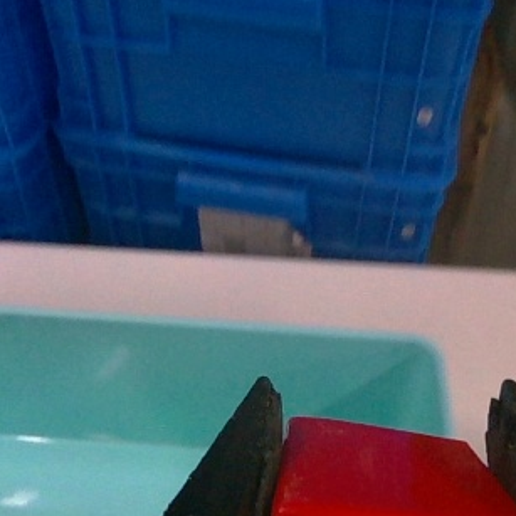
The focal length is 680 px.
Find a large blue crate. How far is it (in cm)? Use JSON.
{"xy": [318, 57], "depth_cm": 45.9}
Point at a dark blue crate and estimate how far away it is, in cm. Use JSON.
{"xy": [147, 192], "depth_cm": 55.6}
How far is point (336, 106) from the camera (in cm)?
48.5
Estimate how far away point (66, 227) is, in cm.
59.8
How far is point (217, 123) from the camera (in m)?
0.509
